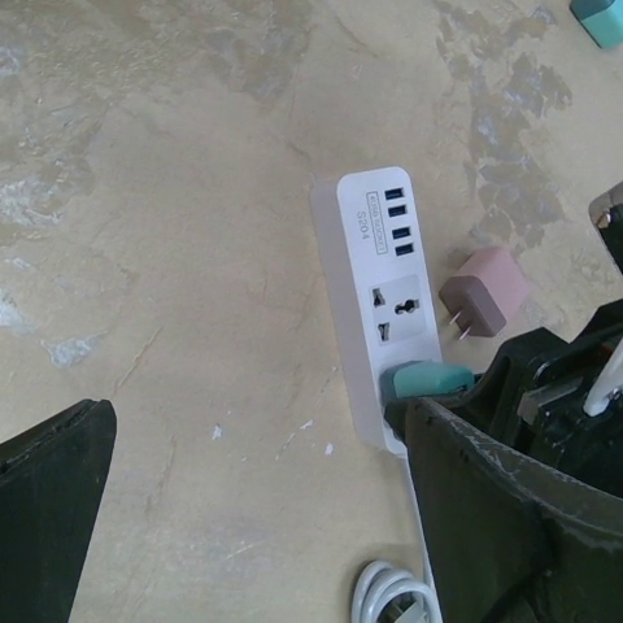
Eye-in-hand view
If the camera image were accidentally flipped horizontally once, which side of the gripper would the plug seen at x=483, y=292 be on, left or right?
A) left B) right
Answer: A) left
Pushed sideways the long way to the frame's border, which border does the plug hit, right or left?
A) right B) left
Answer: B) left
